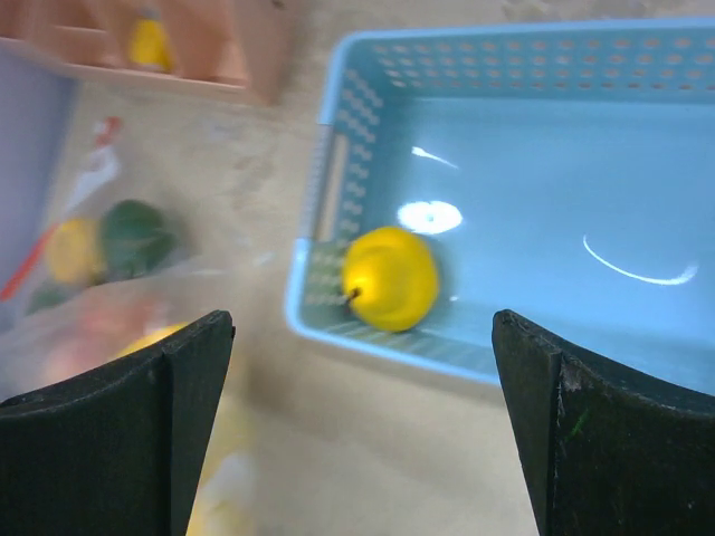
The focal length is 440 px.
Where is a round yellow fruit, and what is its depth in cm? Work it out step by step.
Position in the image: (391, 279)
Edges: (391, 227), (391, 331)
Apparent size = 331 - 227 = 104 px
Physical size ~ 7.4 cm
Distance = focal length * physical size / apparent size = 440 * 7.4 / 104 = 31.3 cm
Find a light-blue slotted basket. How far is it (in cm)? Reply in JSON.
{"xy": [544, 151], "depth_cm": 32.2}
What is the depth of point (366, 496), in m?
0.359
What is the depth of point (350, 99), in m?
0.310
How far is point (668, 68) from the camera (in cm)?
26.1
